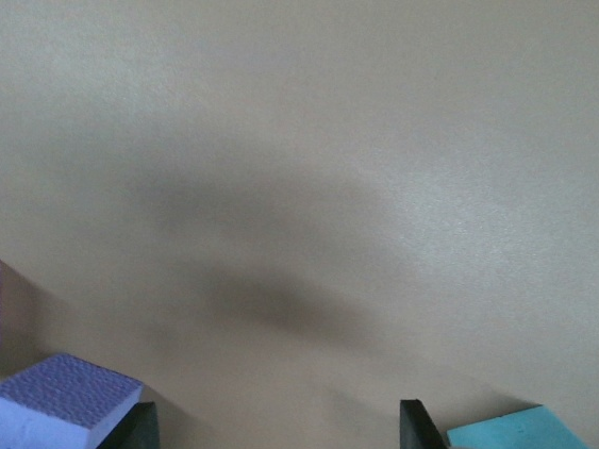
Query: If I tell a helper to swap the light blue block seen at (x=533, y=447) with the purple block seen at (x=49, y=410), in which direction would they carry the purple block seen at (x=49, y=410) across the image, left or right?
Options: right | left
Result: right
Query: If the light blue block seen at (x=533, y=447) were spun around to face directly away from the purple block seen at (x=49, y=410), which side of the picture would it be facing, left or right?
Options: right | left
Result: right
